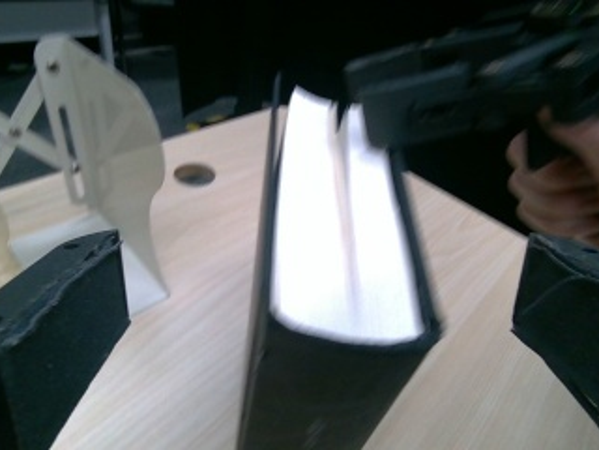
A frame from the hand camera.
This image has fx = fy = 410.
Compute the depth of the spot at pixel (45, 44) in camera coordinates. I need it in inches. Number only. 11
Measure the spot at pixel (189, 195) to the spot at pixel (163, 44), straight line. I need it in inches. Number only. 89
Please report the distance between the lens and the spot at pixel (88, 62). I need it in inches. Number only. 11
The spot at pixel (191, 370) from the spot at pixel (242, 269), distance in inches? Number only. 4
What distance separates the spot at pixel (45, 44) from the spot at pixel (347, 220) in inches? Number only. 11
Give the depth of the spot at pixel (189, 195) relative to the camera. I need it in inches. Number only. 18
